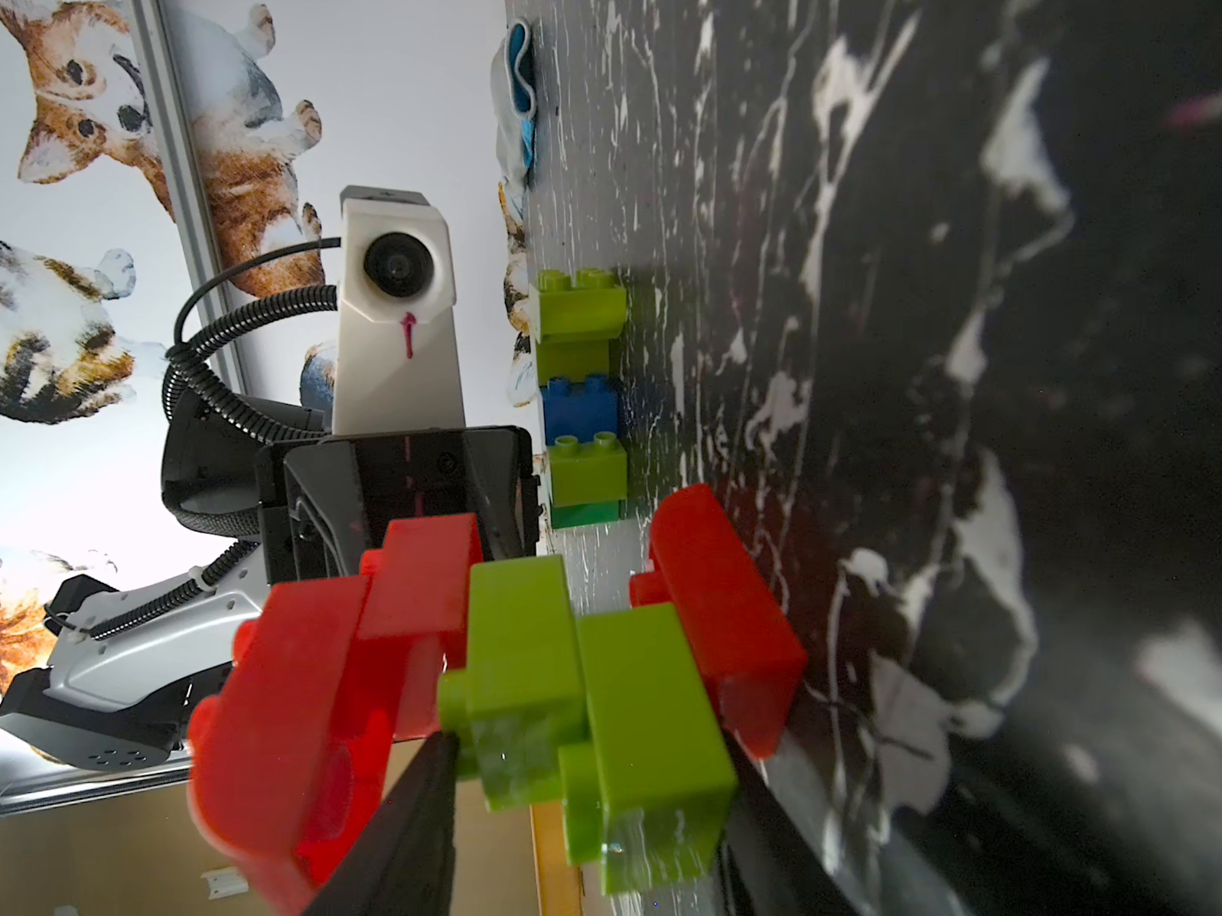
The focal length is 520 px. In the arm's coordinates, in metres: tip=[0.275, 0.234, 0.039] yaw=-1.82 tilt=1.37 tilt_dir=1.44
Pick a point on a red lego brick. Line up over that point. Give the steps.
Red lego brick: pixel (708, 579)
Where the gripper would land: (590, 758)
Gap right in the picture ≈ -0.014 m (measured in the arm's xy plane; from this camera angle, the point appears right of the landing spot)
Gap up in the picture ≈ 0.023 m
Picture right, in the arm's axes = (cos(yaw), sin(yaw)) = (cos(-1.82), sin(-1.82)) = (-0.247, -0.969)
Picture up, in the arm's axes = (-sin(yaw), cos(yaw)) = (0.969, -0.247)
Move = gap right × picture right + gap up × picture up = -0.014 × (-0.247, -0.969) + 0.023 × (0.969, -0.247) = (0.026, 0.008) m
Target = tip + move = (0.275, 0.234) + (0.026, 0.008) = (0.301, 0.242) m
Distance to move = √(0.026² + 0.008²) = 0.027 m
Lined up already (within 0.02 m)? 0.027 ≥ 0.02, so no
